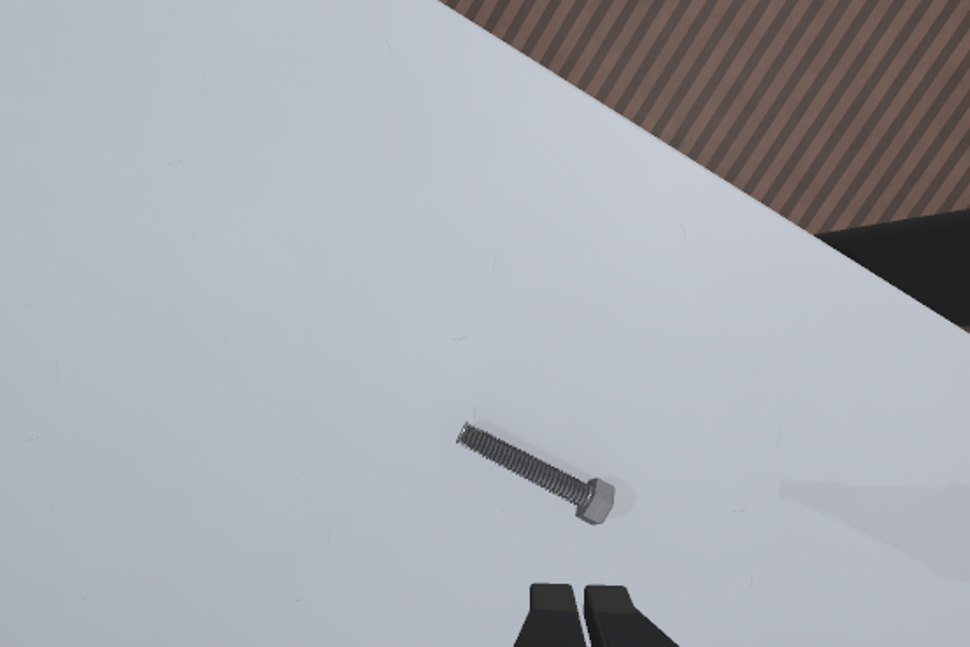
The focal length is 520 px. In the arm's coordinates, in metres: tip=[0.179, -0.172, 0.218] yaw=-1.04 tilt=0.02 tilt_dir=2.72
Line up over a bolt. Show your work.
Bolt: at (546, 474)
Going straight down, the gripper lands at: (543, 433)
Gap right in the image: about 0.000 m
Gap up in the image: about -0.015 m
Image right, in the arm's axes = (cos(yaw), sin(yaw)) = (cos(-1.04), sin(-1.04)) = (0.506, -0.862)
Image up, in the arm's axes = (-sin(yaw), cos(yaw)) = (0.862, 0.506)
Move = gap right * image right + gap up * image up = 0.000 * (0.506, -0.862) + (-0.015) * (0.862, 0.506) = (-0.013, -0.008) m
Goal = tip + move = (0.179, -0.172) + (-0.013, -0.008) = (0.166, -0.180) m
Length of the move = sqrt((-0.013)^2 + (-0.008)^2) = 0.015 m
Lined up before the move (within 0.02 m)? 0.015 < 0.02, so yes
